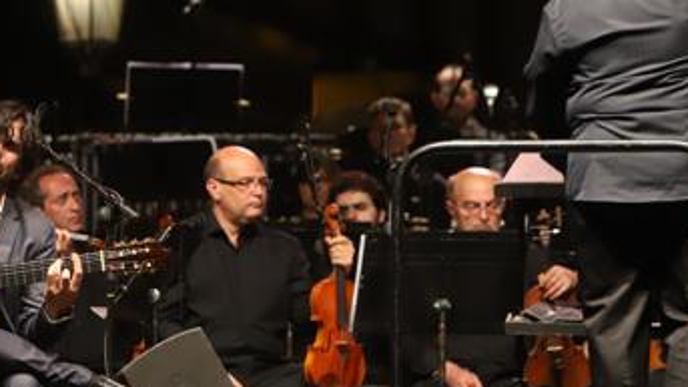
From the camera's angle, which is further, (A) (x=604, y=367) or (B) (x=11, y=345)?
(B) (x=11, y=345)

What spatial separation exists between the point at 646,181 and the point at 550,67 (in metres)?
0.56

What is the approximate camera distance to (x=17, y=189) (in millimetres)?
19516

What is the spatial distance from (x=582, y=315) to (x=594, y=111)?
839 millimetres

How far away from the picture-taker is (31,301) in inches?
550

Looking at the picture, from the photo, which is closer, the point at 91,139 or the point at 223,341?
the point at 223,341

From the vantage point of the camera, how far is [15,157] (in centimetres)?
1400

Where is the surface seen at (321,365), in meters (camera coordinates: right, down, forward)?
(-0.09, 0.70, 15.59)

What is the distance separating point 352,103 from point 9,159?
11722 mm

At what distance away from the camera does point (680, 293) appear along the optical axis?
10.8m

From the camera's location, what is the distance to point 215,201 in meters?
16.6

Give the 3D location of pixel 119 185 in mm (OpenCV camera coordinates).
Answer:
(-1134, -41, 19516)

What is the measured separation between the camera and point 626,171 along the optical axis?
424 inches

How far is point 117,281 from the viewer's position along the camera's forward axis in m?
15.3

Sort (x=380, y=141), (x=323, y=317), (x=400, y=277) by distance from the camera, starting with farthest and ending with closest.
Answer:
(x=380, y=141) > (x=323, y=317) > (x=400, y=277)

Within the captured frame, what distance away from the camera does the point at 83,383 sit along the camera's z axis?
44.8 ft

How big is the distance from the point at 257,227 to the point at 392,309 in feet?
19.5

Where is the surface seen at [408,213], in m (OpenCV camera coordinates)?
(0.33, 0.10, 19.64)

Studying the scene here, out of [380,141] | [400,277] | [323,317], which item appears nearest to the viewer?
[400,277]

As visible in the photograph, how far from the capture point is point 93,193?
1994 centimetres

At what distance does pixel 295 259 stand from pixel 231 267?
277 millimetres

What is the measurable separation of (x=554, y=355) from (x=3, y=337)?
282 cm

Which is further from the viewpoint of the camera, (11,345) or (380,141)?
(380,141)
